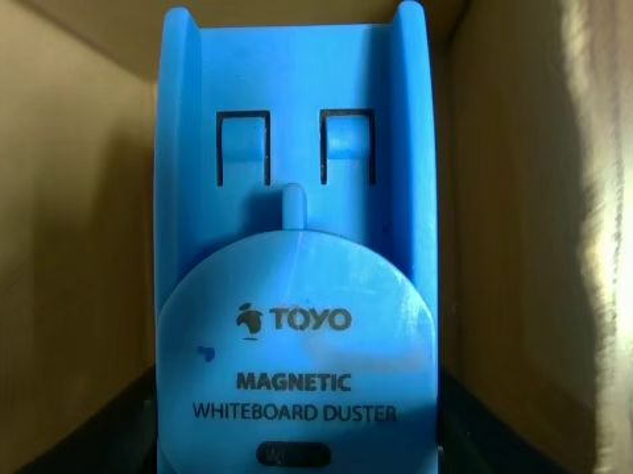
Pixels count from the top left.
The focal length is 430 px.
Question: Out of the spot at 66,153 and the spot at 343,403, which is closer in?
Answer: Should be the spot at 343,403.

Question: Is the spot at 595,142 or the spot at 255,131 the nearer one?
Answer: The spot at 255,131, it seems.

Question: Compare the spot at 131,181 with the spot at 227,178: which one is closer to the camera?
Answer: That would be the spot at 227,178.

